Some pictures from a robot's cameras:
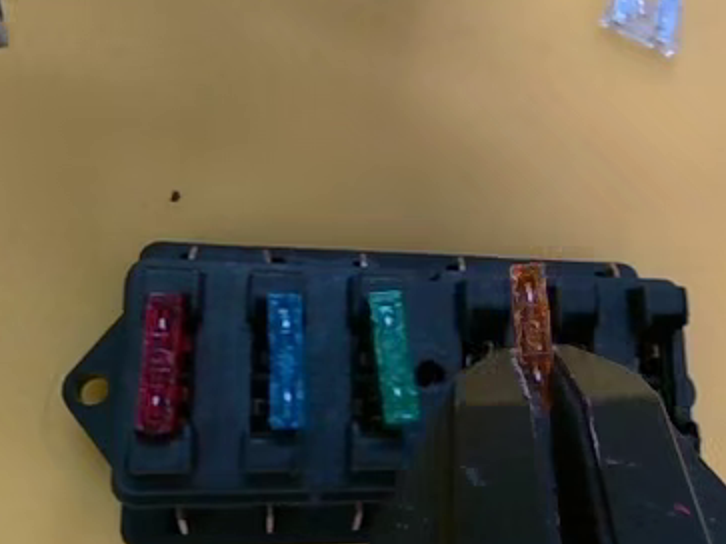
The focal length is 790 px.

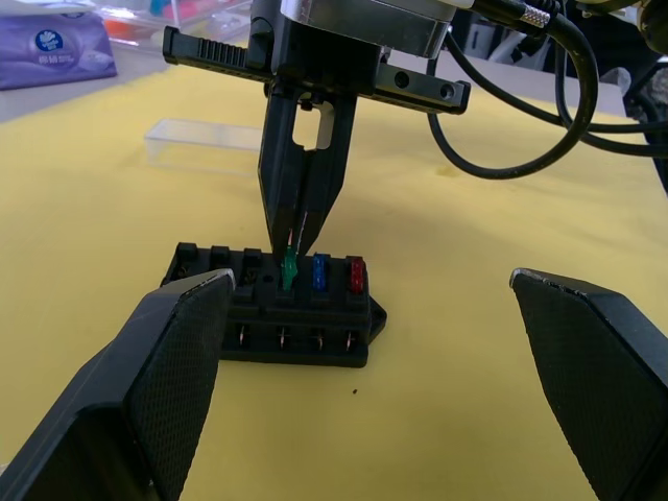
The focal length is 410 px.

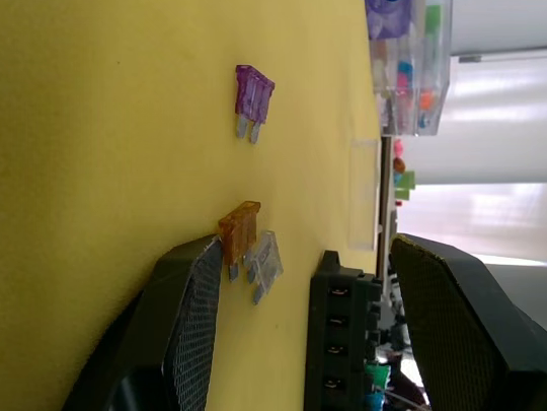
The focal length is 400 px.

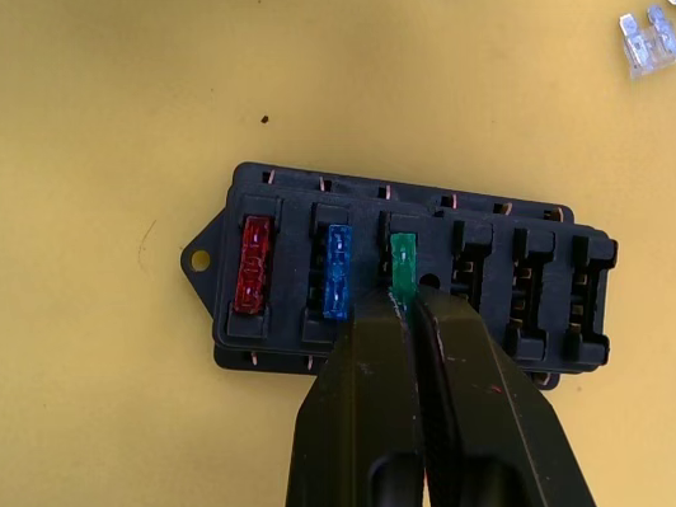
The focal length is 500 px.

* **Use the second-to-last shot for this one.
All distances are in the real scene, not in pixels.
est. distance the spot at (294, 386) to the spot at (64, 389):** 5.5 in
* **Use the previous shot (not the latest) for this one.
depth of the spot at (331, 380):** 7.9 in
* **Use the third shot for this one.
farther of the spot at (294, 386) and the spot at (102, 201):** The spot at (294, 386)
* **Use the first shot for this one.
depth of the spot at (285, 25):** 6.3 in
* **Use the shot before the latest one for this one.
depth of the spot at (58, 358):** 2.3 in
